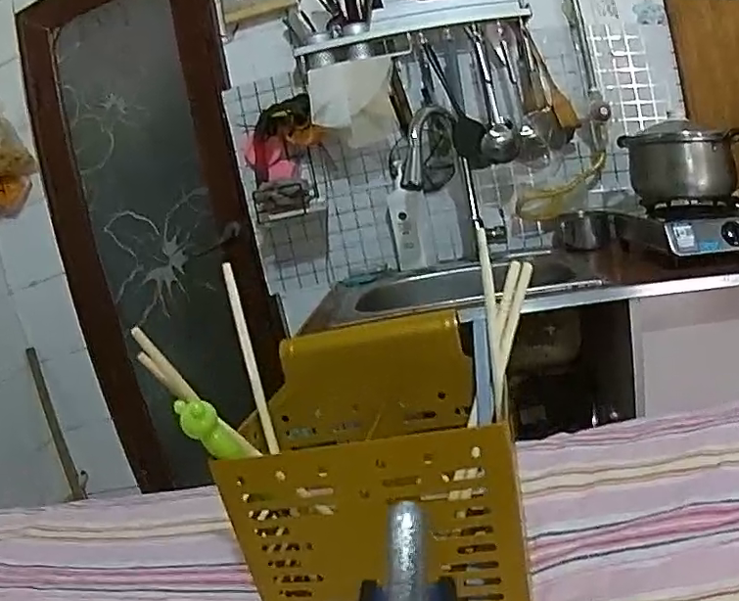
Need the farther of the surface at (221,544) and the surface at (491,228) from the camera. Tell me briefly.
Looks like the surface at (491,228).
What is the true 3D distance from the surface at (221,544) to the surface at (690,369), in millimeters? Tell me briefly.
About 970 millimetres.
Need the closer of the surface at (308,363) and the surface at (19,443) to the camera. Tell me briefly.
The surface at (308,363) is closest.
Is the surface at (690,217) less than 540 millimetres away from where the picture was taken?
no
